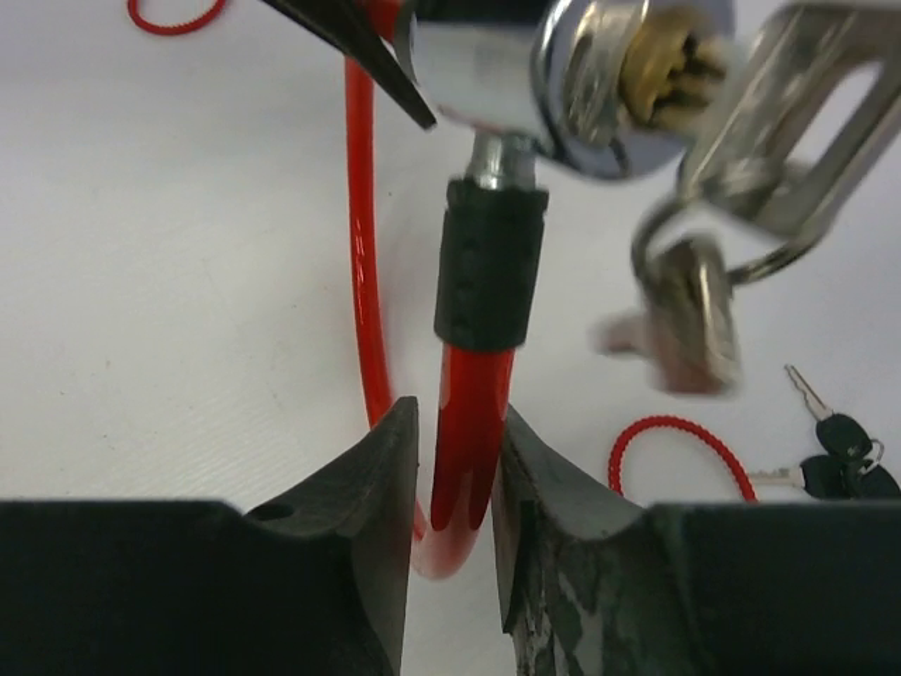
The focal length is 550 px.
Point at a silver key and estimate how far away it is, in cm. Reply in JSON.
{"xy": [821, 411], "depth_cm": 27.5}
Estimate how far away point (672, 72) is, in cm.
6.6
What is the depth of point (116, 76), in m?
0.338
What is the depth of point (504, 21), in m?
0.072
